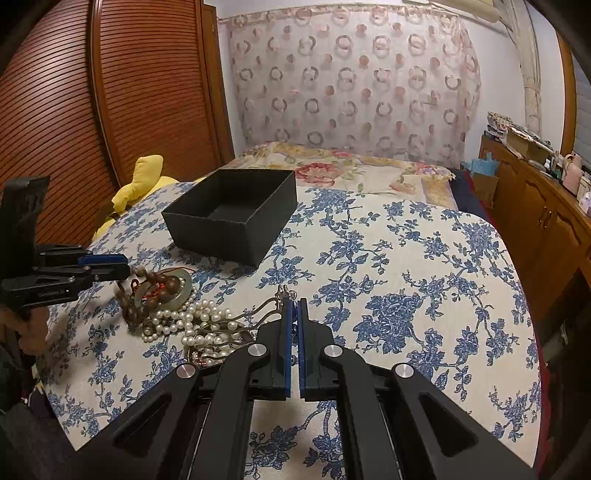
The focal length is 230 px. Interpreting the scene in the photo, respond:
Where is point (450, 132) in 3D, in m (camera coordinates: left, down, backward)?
(-1.365, -1.023, -1.442)

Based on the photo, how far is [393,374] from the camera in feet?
0.208

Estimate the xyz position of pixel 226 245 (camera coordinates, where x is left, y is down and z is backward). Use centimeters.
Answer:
(7.1, -0.4, -23.1)

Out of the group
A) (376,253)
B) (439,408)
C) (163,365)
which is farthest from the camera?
(376,253)

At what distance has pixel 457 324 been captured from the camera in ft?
0.521

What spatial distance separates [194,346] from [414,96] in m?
2.159

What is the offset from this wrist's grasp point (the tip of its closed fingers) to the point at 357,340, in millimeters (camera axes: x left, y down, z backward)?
(-49, 36, -37)

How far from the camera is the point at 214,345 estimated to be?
15.7 cm

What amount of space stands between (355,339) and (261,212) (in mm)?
147

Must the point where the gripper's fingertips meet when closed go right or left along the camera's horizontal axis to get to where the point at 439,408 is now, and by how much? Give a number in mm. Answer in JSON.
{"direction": "right", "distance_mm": 43}

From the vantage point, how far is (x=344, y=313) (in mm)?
187

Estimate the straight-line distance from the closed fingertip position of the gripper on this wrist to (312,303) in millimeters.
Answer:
71

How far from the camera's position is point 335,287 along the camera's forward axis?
0.682 feet

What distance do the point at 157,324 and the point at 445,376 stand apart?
0.823 ft

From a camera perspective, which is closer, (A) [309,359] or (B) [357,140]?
(A) [309,359]

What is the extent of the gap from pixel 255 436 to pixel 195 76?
1492 millimetres

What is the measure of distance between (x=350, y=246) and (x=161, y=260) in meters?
0.237

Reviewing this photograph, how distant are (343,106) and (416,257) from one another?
1.976 metres

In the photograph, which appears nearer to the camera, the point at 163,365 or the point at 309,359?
the point at 309,359

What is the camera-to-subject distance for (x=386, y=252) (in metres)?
0.239

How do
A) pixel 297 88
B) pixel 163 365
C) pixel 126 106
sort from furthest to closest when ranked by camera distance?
pixel 297 88 > pixel 126 106 > pixel 163 365

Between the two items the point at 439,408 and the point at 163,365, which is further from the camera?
the point at 163,365

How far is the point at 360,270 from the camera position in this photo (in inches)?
8.74

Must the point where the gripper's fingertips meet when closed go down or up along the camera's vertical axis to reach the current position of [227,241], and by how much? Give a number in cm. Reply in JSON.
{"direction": "up", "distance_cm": 4.4}

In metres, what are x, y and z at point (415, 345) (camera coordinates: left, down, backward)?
(-0.098, 0.078, -0.154)

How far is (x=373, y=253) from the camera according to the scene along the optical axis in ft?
0.782

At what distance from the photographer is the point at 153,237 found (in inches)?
12.03
